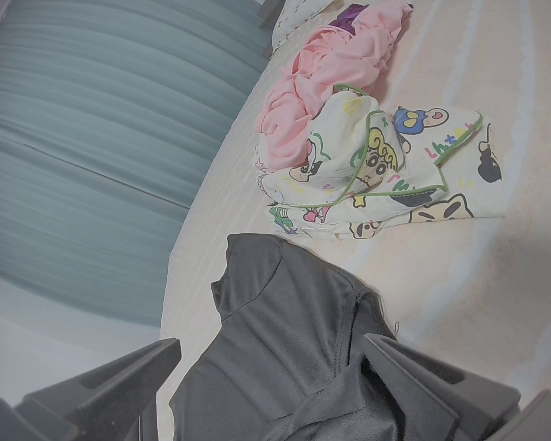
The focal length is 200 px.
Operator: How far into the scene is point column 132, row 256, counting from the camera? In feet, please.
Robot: That's 5.1 ft.
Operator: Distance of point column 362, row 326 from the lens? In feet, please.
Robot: That's 0.4 ft.
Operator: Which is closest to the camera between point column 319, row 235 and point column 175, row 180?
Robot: Point column 319, row 235 is in front.
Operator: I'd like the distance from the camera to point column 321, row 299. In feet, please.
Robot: I'd say 0.6 ft.
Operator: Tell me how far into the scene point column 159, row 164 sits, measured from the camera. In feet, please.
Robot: It's 4.4 ft away.
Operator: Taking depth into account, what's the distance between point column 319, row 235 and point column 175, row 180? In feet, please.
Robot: Looks like 5.0 ft.
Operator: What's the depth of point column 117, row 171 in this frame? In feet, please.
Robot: I'd estimate 4.0 ft.
